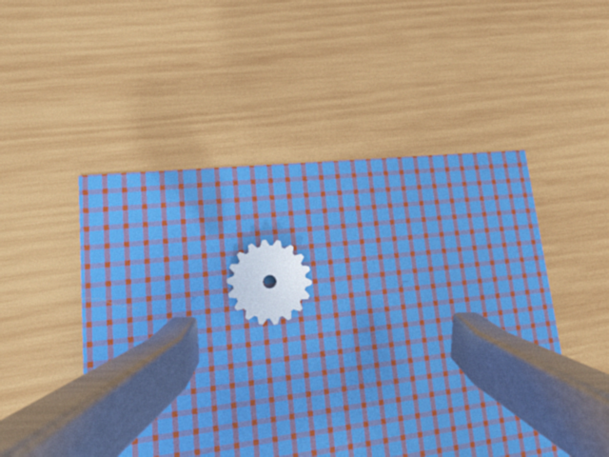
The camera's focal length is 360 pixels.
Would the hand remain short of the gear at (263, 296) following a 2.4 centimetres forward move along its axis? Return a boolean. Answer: True
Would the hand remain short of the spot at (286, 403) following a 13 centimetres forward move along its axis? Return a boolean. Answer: False
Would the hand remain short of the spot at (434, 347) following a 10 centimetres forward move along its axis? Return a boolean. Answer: False
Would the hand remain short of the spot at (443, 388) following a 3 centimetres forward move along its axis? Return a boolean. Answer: True
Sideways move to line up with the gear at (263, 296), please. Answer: Left 2.7 centimetres
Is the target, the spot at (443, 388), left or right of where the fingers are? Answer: Right
